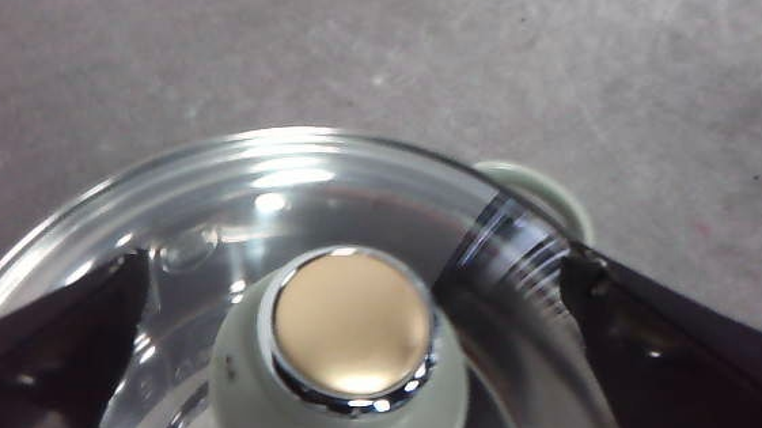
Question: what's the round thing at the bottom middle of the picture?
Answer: it's the knob on top of a clear lid.

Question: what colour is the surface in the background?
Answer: it's a mottled grey.

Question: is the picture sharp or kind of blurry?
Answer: kind of blurry

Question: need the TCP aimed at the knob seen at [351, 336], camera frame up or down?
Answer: Down.

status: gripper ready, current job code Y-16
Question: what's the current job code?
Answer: Y-16

